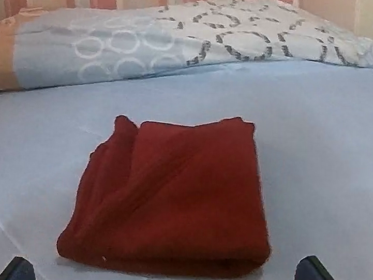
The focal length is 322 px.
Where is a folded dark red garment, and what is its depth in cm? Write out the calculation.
Location: (172, 197)
Edge pixels: (77, 195), (262, 198)
Apparent size = √((262 - 77)² + (198 - 195)²) = 185 px
Physical size ≈ 21.1 cm
Depth = focal length × physical size / apparent size = 322 × 21.1 / 185 = 36.7 cm
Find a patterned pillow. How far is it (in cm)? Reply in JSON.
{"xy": [151, 47], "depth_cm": 85.0}
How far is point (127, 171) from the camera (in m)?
0.39
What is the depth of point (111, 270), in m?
0.33
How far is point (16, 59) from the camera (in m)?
0.84
